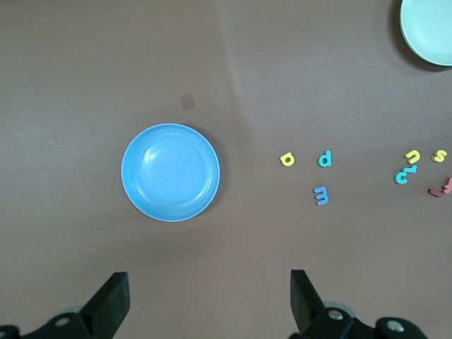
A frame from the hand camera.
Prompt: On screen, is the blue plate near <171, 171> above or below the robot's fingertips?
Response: above

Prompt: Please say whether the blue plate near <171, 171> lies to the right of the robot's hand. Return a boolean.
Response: false

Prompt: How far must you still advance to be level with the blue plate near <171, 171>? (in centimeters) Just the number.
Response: 40.5

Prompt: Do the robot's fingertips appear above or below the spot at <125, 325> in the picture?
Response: above

